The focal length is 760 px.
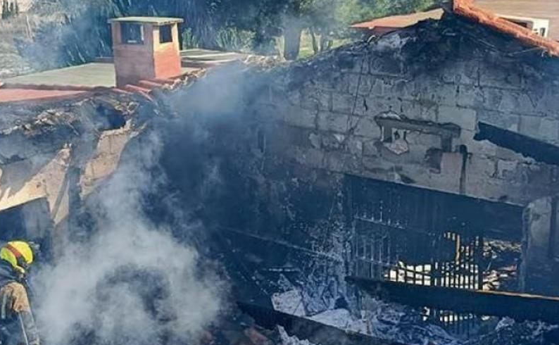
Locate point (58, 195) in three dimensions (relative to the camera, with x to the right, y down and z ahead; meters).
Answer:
(-3.17, 0.33, 10.70)

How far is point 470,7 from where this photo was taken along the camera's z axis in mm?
9342

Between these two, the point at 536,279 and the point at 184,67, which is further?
the point at 184,67

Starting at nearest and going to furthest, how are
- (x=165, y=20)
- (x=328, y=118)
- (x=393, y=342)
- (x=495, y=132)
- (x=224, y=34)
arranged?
(x=393, y=342) → (x=495, y=132) → (x=328, y=118) → (x=165, y=20) → (x=224, y=34)

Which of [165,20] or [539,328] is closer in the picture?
[539,328]

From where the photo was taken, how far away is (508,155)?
9264 mm

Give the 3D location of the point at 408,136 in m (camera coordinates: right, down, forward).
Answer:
(1.70, -0.48, 10.13)

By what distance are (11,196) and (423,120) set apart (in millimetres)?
5611

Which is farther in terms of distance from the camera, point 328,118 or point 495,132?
point 328,118

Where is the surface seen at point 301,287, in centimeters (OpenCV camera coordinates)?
(34, 178, 1169)

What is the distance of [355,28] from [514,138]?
4803 millimetres

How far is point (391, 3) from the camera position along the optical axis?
26.5 meters

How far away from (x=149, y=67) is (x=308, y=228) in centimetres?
382

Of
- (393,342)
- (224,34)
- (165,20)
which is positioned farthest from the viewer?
(224,34)

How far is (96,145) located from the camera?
1087 cm

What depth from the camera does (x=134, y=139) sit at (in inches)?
448

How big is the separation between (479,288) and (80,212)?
575cm

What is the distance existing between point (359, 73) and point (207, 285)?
157 inches

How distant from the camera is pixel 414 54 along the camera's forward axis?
32.3ft

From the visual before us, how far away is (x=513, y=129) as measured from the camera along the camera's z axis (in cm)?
917

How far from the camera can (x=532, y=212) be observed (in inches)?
361

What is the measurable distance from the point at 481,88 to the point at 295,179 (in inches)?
130

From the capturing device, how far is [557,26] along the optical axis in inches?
508
